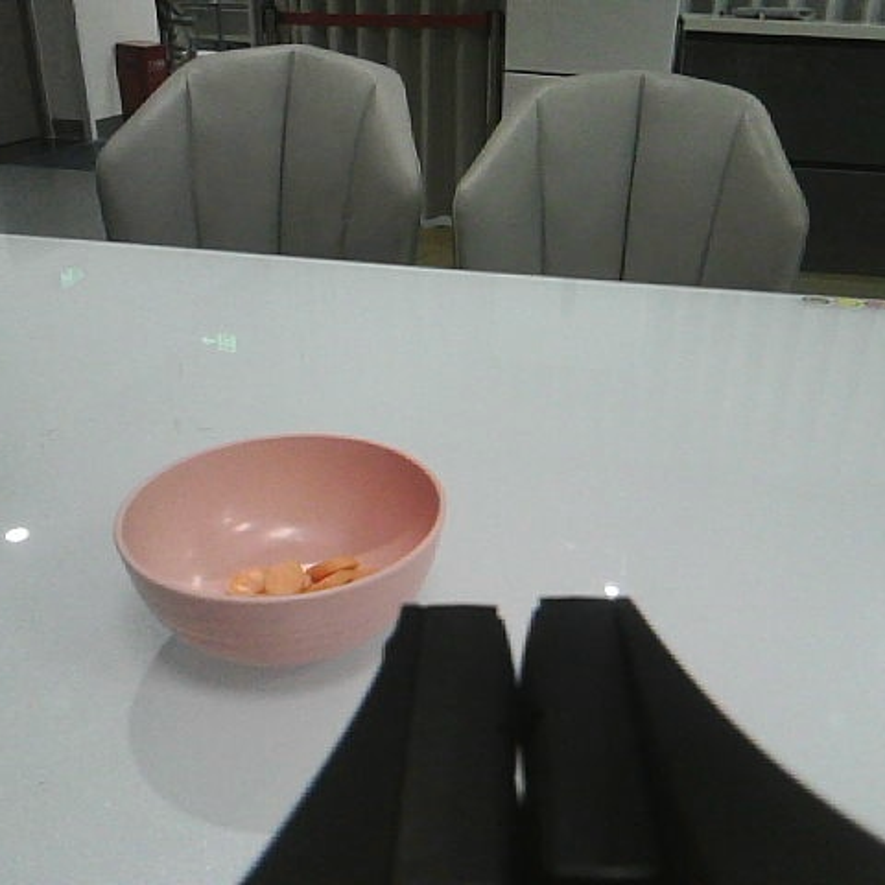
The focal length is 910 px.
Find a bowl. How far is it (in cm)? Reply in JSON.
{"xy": [306, 498], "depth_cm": 44.2}
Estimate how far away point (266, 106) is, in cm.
139.8
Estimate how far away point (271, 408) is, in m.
0.608
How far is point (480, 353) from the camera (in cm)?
71.5
